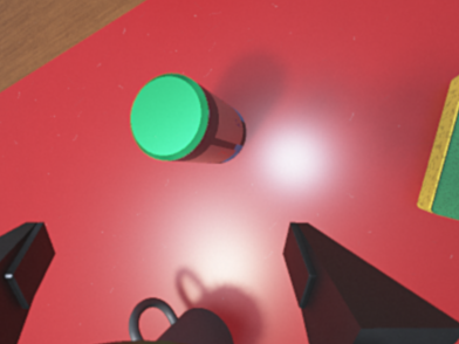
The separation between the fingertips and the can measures 11 cm.
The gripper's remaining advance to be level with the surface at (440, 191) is 9 cm.
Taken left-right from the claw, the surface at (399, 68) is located 19 cm to the right.
